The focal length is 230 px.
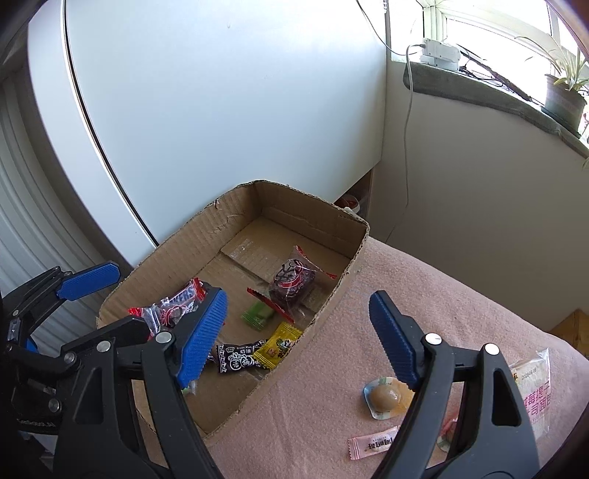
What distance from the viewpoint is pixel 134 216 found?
192 mm

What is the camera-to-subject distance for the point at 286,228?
0.292m

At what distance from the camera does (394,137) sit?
21.61 inches

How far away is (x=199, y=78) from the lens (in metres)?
0.180

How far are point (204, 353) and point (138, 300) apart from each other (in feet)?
0.609

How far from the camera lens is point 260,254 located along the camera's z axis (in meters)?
0.265

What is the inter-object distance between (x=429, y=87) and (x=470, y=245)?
1.492 feet

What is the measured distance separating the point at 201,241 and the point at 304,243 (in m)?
0.124

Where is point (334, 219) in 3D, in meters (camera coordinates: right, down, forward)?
(0.040, -0.014, 0.232)

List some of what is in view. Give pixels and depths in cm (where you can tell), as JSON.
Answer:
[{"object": "bread packet", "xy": [534, 387]}, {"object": "pink blanket", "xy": [423, 287], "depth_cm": 21.3}, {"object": "round jelly cup", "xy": [385, 398], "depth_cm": 13.7}, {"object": "cardboard box", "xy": [236, 217], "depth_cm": 28.5}, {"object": "black sweet", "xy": [239, 359], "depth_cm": 17.3}, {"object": "yellow sweet", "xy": [280, 345], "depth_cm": 18.3}]

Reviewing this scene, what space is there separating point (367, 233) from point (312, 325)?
0.095 metres

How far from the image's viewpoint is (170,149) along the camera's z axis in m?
0.199

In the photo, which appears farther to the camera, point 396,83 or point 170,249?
point 396,83

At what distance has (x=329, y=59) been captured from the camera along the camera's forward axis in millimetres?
297

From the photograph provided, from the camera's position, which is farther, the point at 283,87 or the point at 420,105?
the point at 420,105

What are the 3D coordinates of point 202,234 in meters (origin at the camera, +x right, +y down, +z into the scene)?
(-0.110, 0.001, 0.252)

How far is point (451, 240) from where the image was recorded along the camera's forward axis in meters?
0.570

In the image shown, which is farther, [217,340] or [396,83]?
[396,83]
